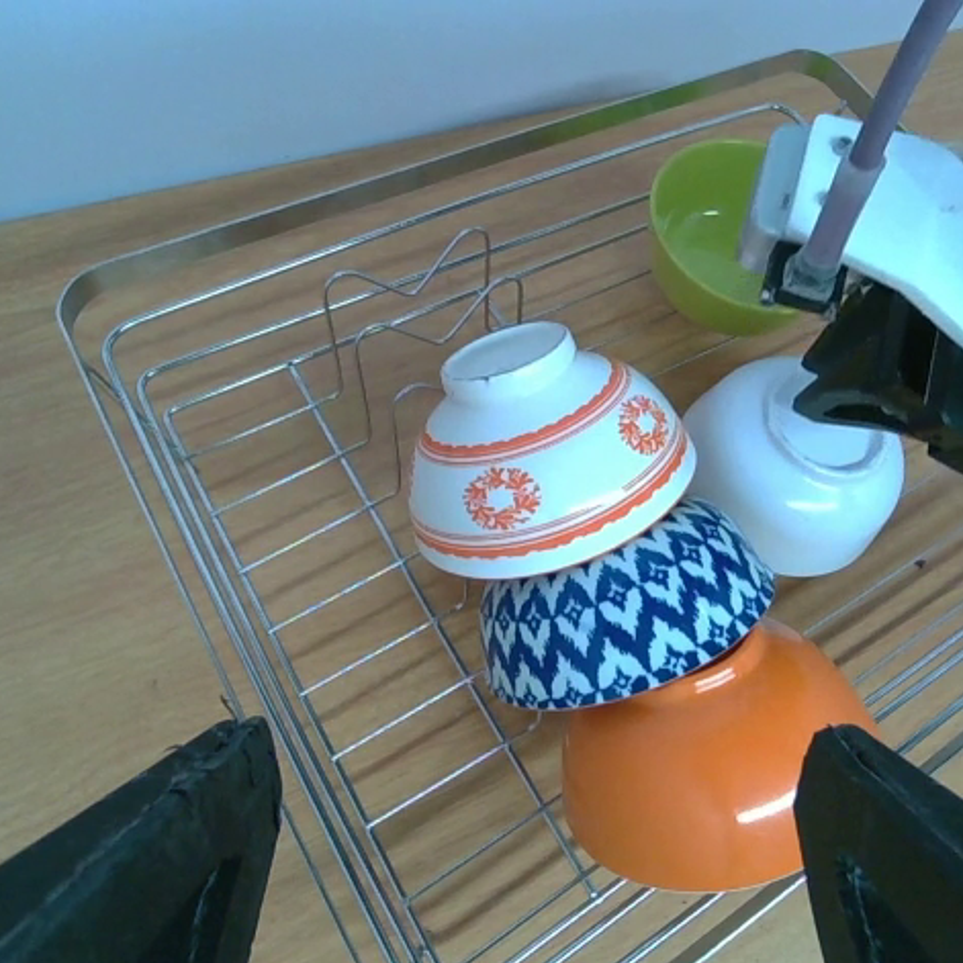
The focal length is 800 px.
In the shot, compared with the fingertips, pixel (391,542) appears higher.
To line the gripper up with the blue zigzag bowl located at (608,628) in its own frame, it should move 2.2 cm to the right and 8.4 cm down.
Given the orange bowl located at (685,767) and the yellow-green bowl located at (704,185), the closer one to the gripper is the orange bowl.
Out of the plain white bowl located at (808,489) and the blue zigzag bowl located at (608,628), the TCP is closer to the blue zigzag bowl.
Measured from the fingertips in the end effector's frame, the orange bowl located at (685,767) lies 4.6 cm to the right, 11.5 cm down and 11.4 cm forward.
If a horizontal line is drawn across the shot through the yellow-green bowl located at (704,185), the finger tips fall below it.
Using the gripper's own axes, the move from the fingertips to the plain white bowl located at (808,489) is 11.7 cm to the right, 8.3 cm down and 24.5 cm forward.
